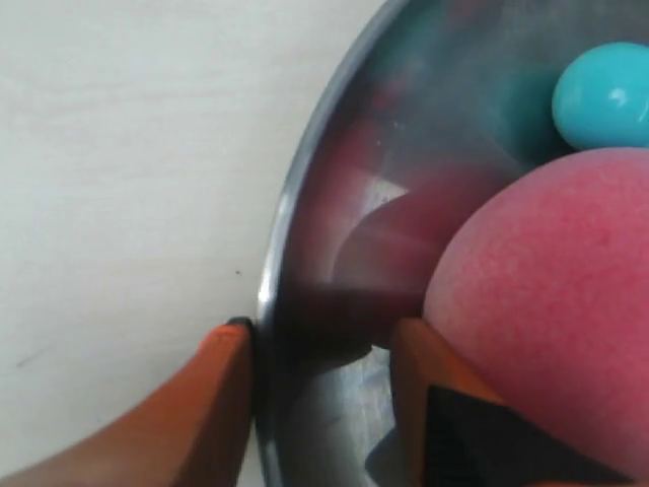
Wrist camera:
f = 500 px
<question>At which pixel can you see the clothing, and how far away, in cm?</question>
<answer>I can't spot any clothing.</answer>
